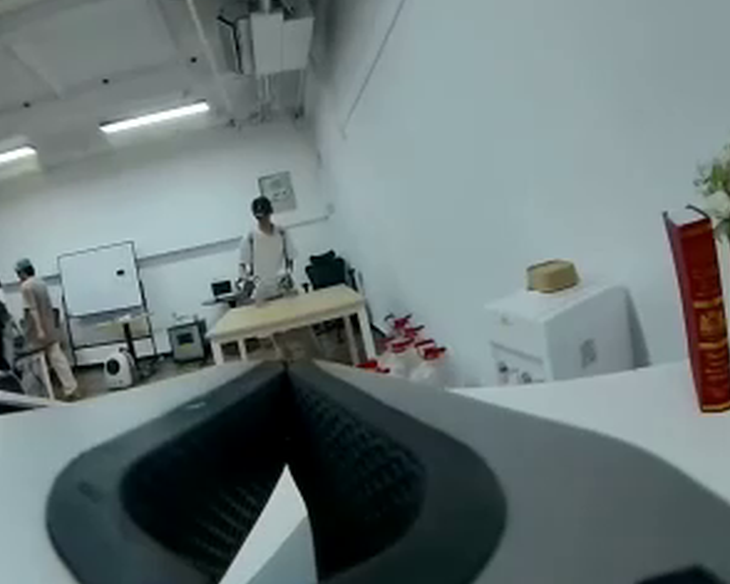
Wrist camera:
(1) Let me know the depth of the surface at 256,182.
A: 772 centimeters
B: 472 centimeters
Solution: B: 472 centimeters
(2) Which of the surface at 328,237 and the surface at 455,378 is the camera farther from?
A: the surface at 328,237
B: the surface at 455,378
Solution: A: the surface at 328,237
(3) Give the depth of the surface at 11,125 relative to the camera.
A: 297 centimeters
B: 504 centimeters
Solution: A: 297 centimeters
(4) I need the depth offset of the surface at 120,212 relative to the surface at 45,38, please.
A: 122 centimeters
B: 802 centimeters
C: 229 centimeters
D: 429 centimeters
Solution: C: 229 centimeters
(5) I want to know how far the surface at 60,100 is from the camera.
A: 304 centimeters
B: 142 centimeters
C: 207 centimeters
Solution: A: 304 centimeters
(6) how far between the surface at 45,38 and the surface at 11,125
A: 174 centimeters
B: 90 centimeters
Solution: A: 174 centimeters
